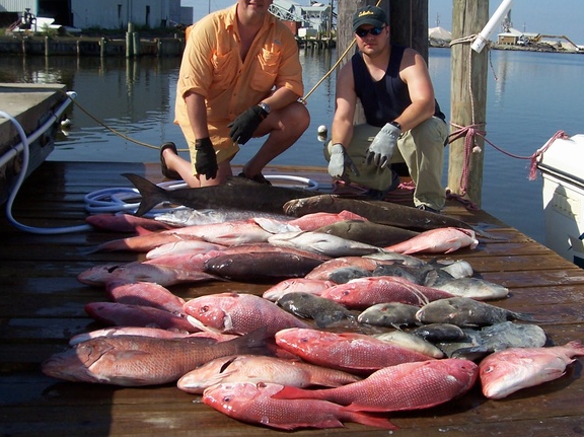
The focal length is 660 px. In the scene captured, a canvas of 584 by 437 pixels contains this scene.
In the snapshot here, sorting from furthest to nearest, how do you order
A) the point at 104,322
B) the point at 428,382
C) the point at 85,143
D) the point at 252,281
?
the point at 85,143 > the point at 252,281 > the point at 104,322 > the point at 428,382

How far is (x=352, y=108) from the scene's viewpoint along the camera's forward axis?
215 inches

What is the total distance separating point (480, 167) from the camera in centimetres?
625

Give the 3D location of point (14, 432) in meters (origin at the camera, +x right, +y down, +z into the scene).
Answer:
(-0.93, 0.72, 2.31)

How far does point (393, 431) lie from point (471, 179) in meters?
4.24

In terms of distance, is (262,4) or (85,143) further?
(85,143)

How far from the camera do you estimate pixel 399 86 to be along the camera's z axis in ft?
17.9

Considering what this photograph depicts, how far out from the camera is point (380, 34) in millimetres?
5280

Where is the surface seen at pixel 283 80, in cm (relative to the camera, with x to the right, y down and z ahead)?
(-7, -117, 562)

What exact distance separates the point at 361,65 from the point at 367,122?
0.55 metres

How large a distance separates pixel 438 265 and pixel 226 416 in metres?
1.95

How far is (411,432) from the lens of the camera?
2.37 meters

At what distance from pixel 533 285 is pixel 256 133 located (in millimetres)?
2752

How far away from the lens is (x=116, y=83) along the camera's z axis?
30414mm

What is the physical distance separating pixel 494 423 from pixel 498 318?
838 millimetres

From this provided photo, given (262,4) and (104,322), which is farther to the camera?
(262,4)

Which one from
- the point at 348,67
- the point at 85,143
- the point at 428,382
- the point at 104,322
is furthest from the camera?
the point at 85,143

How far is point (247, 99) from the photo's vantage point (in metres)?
5.68

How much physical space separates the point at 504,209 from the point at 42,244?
8.53 m

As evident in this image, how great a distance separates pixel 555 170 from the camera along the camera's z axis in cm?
597

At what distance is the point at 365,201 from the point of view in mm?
4949

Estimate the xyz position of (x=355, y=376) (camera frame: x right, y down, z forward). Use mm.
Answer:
(260, 646, 2718)

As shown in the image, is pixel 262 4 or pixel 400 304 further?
pixel 262 4
